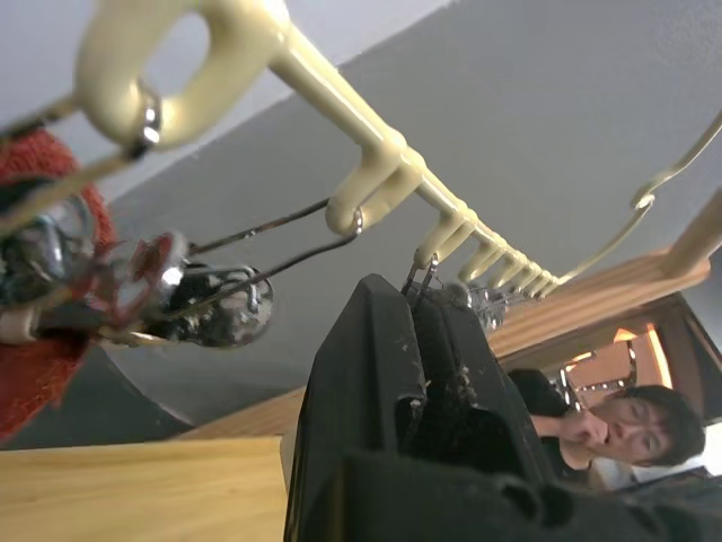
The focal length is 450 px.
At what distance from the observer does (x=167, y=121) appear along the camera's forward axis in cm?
8.1

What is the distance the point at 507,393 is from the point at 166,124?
75 mm

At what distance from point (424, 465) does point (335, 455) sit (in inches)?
0.63

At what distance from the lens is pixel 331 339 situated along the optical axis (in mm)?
79

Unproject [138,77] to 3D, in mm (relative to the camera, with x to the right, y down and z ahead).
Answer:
(-39, -34, 78)

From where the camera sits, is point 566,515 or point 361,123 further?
point 361,123

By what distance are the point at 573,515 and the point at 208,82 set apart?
8.5cm

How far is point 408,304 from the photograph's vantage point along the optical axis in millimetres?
88

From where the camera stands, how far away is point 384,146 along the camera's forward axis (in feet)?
0.294

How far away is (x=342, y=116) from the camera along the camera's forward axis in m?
0.087

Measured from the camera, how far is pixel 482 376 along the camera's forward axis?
69 mm

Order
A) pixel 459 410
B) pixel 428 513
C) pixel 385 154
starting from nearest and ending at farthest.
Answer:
pixel 428 513 < pixel 459 410 < pixel 385 154

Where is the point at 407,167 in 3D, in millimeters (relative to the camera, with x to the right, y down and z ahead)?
(11, -22, 97)

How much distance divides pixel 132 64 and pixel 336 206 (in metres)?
0.048

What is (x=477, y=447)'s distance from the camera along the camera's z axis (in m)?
0.064

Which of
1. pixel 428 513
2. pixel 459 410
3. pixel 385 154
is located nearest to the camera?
pixel 428 513

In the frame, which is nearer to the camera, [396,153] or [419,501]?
[419,501]

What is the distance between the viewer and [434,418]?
67mm

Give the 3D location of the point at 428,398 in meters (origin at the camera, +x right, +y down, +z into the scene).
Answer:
(0.011, 0.020, 0.070)

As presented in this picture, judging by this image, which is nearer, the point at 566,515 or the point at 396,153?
the point at 566,515

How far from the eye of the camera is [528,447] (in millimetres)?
60
